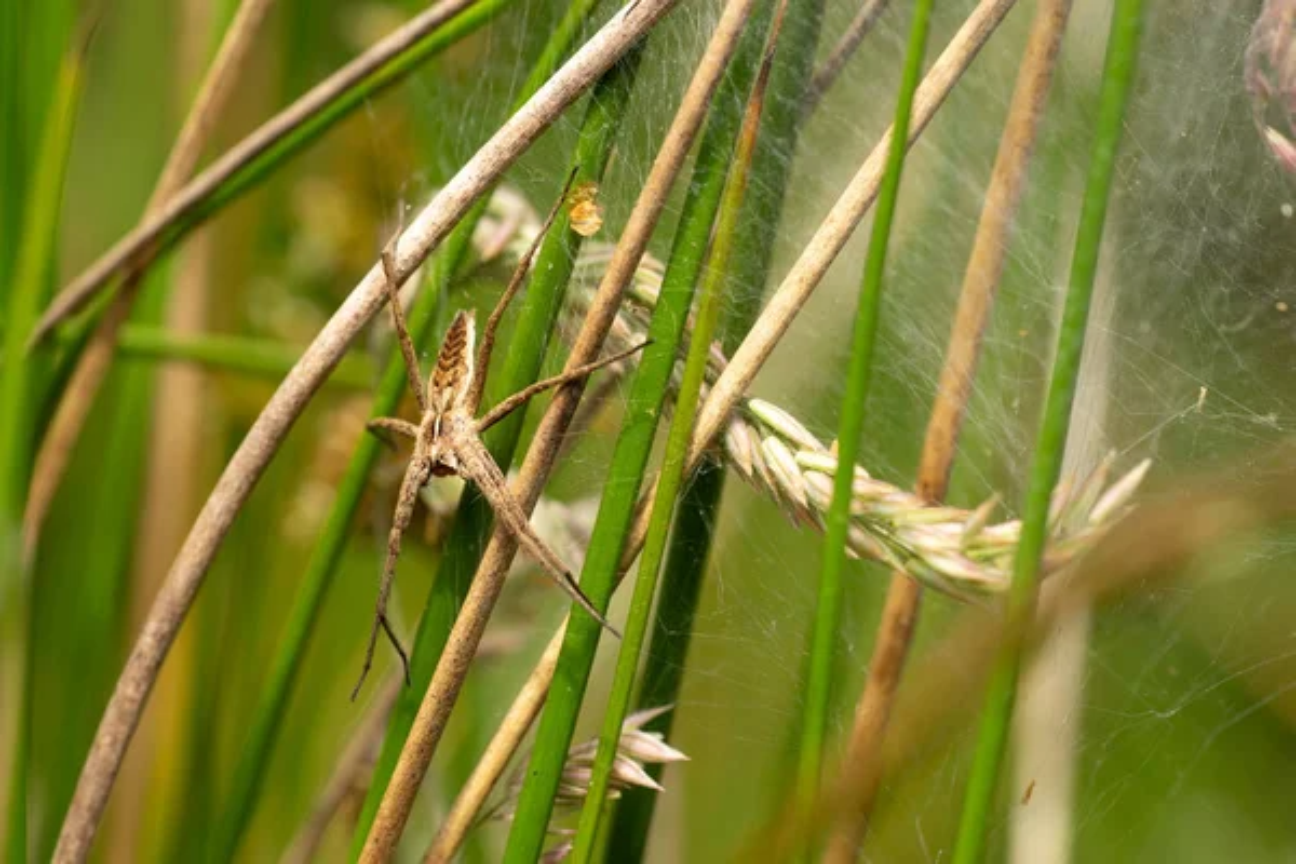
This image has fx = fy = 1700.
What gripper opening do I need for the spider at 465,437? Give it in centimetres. About 2.1 centimetres, judging by the image.
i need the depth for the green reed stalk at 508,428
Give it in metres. I'd estimate 0.129 metres.
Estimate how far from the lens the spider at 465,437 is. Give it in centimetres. It's roughly 12.7 centimetres from the lens.
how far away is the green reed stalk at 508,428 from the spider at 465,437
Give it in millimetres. About 3 millimetres, straight-line.
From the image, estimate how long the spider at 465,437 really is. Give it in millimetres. 41 millimetres or so.
